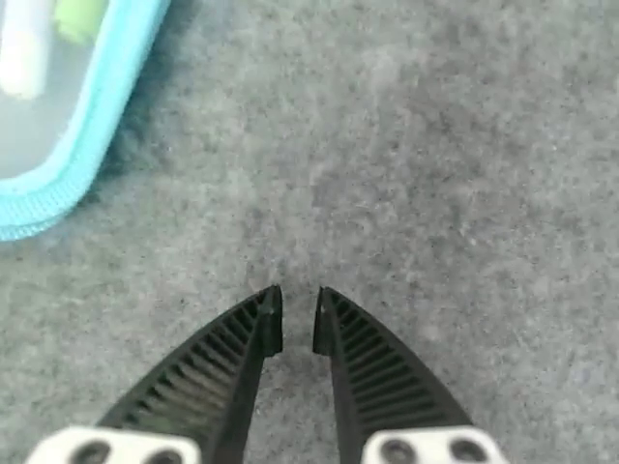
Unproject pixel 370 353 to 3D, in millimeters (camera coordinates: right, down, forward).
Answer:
(12, 28, 100)

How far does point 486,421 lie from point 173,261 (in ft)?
0.37

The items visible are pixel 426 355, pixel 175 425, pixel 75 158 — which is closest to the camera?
pixel 175 425

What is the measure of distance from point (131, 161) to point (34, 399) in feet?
0.24

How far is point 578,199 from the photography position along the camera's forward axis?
153 millimetres

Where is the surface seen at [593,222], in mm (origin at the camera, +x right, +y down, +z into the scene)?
(96, -3, 153)

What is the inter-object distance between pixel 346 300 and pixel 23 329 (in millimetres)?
93

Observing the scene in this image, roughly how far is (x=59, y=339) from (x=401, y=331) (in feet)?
0.34

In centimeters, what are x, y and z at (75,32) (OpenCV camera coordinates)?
(-7.4, -6.1, 13.2)

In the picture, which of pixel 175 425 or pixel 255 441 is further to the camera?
pixel 255 441

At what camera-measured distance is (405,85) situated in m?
0.15

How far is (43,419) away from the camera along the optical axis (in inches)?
4.87

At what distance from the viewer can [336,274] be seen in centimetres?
13.8

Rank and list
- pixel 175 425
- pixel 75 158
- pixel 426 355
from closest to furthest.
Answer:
pixel 175 425 < pixel 75 158 < pixel 426 355

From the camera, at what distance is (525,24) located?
0.15 metres

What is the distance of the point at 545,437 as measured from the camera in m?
0.14

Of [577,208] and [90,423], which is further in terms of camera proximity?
[577,208]

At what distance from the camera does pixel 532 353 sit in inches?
5.74

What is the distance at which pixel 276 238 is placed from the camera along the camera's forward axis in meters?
0.14

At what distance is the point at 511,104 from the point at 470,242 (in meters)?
0.05

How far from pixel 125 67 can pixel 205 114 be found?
0.082 ft

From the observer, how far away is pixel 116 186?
0.13 m
